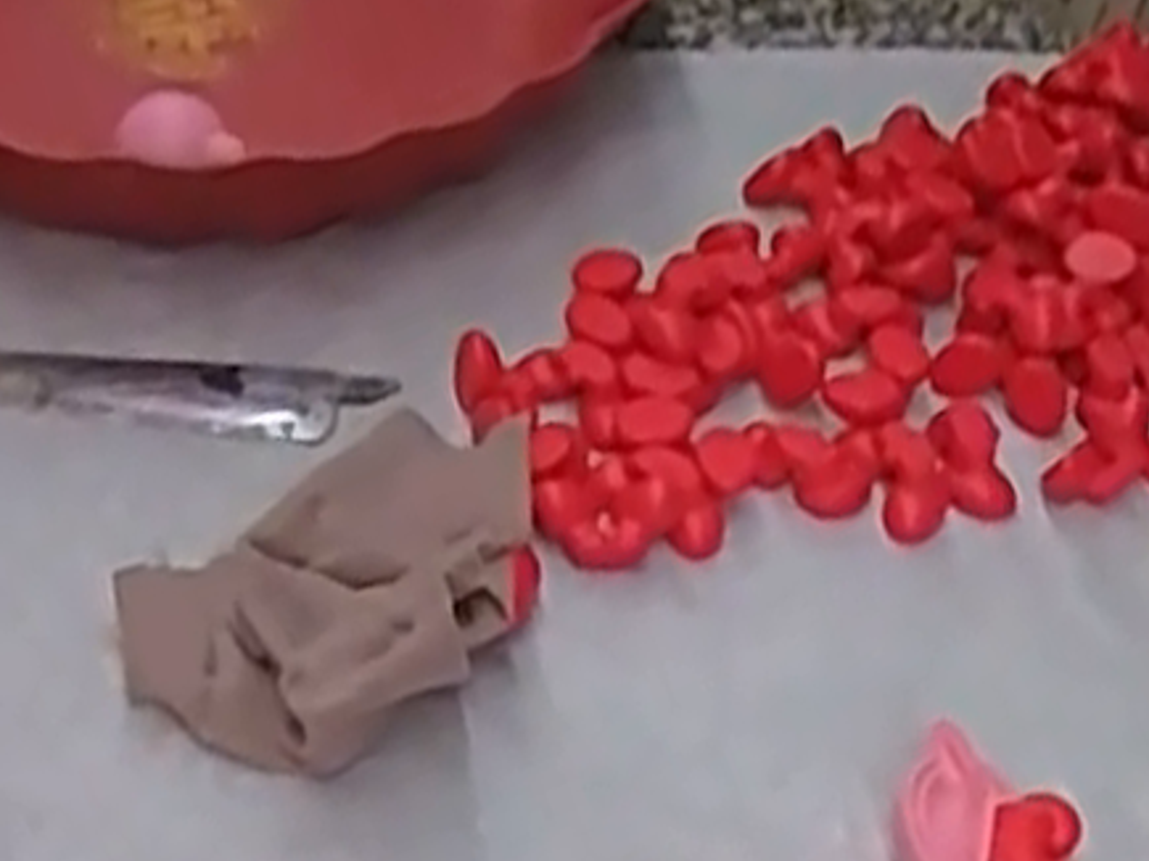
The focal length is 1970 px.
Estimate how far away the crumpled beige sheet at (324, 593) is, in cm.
39.0
